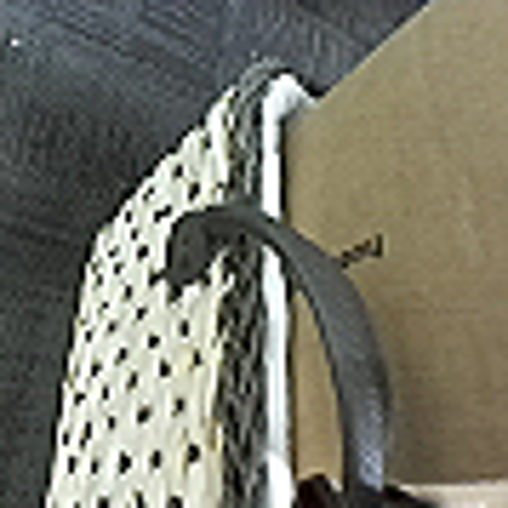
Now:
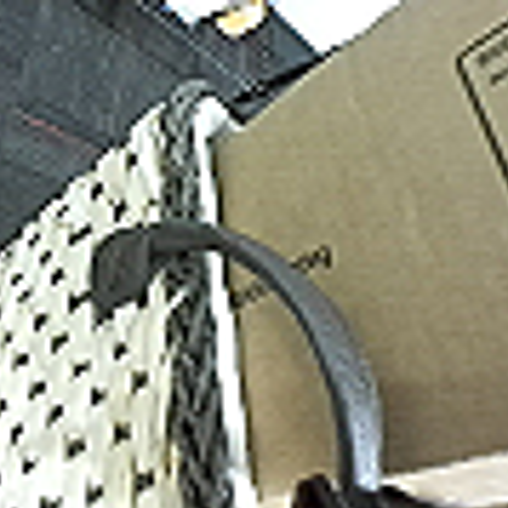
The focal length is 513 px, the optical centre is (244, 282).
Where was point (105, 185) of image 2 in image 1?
[184, 167]
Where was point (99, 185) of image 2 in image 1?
[180, 167]
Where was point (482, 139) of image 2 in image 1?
out of view
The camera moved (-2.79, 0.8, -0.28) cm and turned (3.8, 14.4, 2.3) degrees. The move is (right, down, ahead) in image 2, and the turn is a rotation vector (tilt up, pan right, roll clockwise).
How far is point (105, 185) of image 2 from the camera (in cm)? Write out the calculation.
Match in image 1: (184, 167)
Lens distortion: small
With the camera's turn undone = (184, 167) rotated by (-3.8, -14.4, -2.3) degrees = (44, 201)
Shift in x = 44 - 105 = -61 px
Pixels from centre = 44 - 244 = -200 px
Depth = (focal length × move right - pixels from centre × move ahead) / shift = (513 × (-2.79) - (-200) × (-0.28)) / (-61) = (-1431.27 - 56) / (-61) = -1487.27 / (-61) = 24.4 cm
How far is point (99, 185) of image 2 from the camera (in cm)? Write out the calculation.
Match in image 1: (180, 167)
Lens distortion: small
With the camera's turn undone = (180, 167) rotated by (-3.8, -14.4, -2.3) degrees = (39, 201)
Shift in x = 39 - 99 = -60 px
Pixels from centre = 39 - 244 = -205 px
Depth = (focal length × move right - pixels from centre × move ahead) / shift = (513 × (-2.79) - (-205) × (-0.28)) / (-60) = (-1431.27 - 57.4) / (-60) = -1488.67 / (-60) = 24.8 cm
